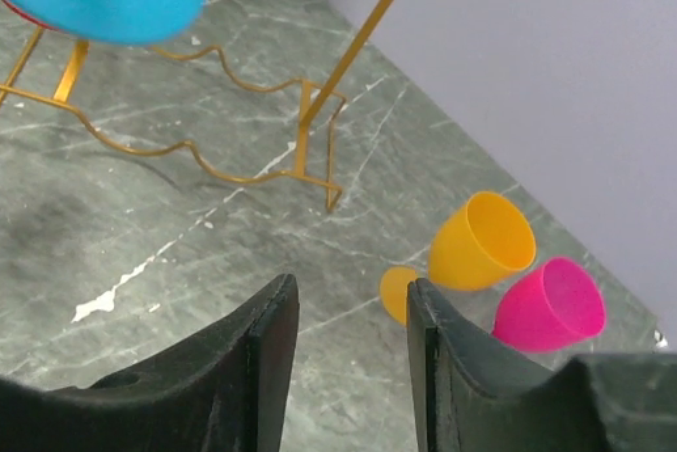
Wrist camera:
the pink bowl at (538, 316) offset left or right of the jaws (cm) = right: 15.7
the pink bowl forward offset from the fingertips along the gripper's axis (cm) = 15.5
